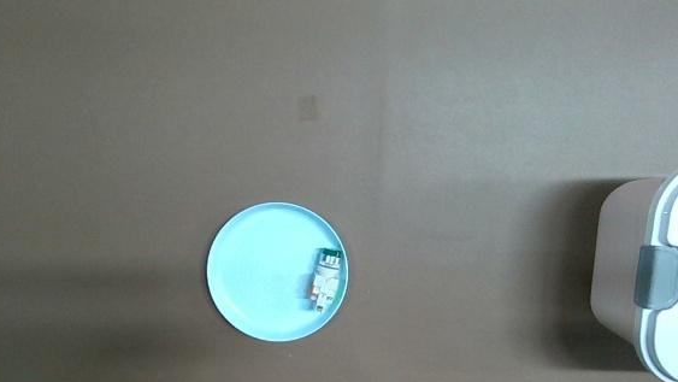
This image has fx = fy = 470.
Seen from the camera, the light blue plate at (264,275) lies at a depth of 24.7 inches.
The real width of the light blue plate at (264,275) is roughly 7.4 inches.
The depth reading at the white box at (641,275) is 18.6 inches.
